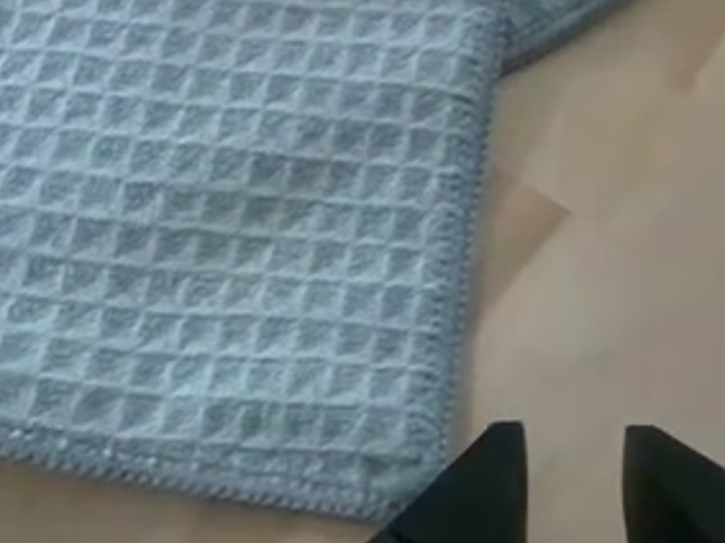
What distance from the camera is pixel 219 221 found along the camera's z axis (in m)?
0.156

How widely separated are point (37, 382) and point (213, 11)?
77 mm

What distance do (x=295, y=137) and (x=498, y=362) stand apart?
56 millimetres

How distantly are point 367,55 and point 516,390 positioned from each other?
70 mm

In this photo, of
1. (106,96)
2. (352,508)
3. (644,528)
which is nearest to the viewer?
(644,528)

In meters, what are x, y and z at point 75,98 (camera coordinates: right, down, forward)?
(-0.051, -0.031, 0.164)

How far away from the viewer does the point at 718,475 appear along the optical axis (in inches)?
3.17

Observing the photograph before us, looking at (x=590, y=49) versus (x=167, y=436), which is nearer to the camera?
(x=167, y=436)

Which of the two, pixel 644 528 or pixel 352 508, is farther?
pixel 352 508

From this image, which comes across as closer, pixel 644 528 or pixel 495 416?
pixel 644 528

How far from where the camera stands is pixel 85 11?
0.170 m

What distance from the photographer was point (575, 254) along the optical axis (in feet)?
0.518

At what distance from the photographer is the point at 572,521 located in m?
0.142

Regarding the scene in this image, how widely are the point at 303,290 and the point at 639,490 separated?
7.9 cm

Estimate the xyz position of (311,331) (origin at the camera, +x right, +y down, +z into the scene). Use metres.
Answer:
(-0.008, 0.011, 0.148)

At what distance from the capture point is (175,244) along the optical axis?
15.5 cm

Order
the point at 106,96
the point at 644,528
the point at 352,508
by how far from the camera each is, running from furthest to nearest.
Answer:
the point at 106,96 > the point at 352,508 > the point at 644,528

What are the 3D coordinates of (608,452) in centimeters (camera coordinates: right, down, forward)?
(4.5, 3.3, 14.6)

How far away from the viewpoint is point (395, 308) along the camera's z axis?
0.489 feet

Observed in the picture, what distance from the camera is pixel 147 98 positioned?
16.3cm

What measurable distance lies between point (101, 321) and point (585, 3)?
4.43 inches

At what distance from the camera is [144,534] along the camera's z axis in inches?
5.66

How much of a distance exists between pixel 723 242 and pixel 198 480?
0.355 feet
